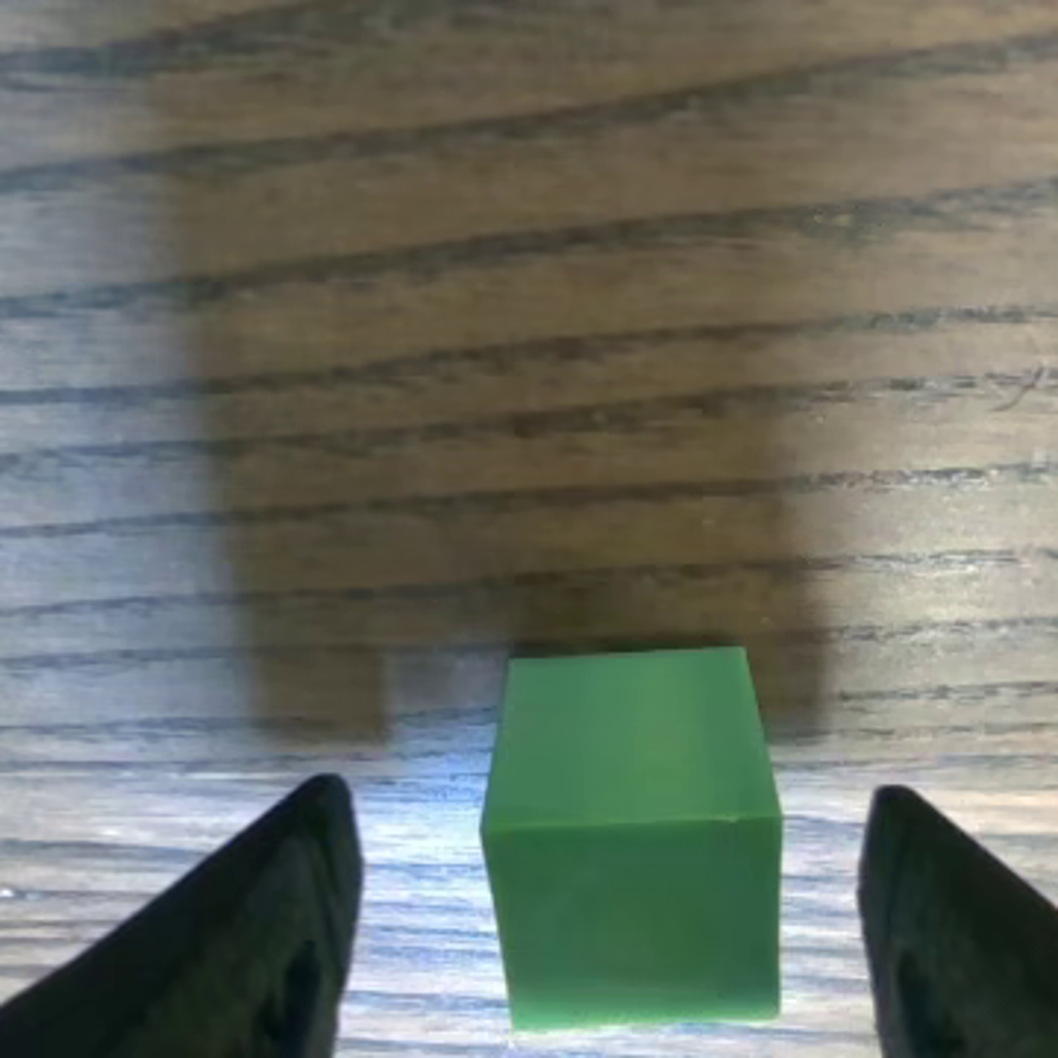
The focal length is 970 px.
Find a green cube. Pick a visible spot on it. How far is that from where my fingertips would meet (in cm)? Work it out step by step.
Where the fingertips would meet: pixel (606, 835), depth ≈ 9.9 cm
Green cube: pixel (630, 797), depth ≈ 8.4 cm
Ahead = object depth - fingertip depth = 8.4 - 9.9 = -1.5 cm
Right of the fingertips ≈ 0.2 cm
Down from the fingertips ≈ -0.8 cm
Straight-line distance = sqrt(ahead^2 + right^2 + down^2) = sqrt((-1.5)^2 + 0.2^2 + (-0.8)^2) = 1.7 cm
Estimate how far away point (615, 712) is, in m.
0.094
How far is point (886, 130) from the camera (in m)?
0.087
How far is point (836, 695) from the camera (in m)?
0.110
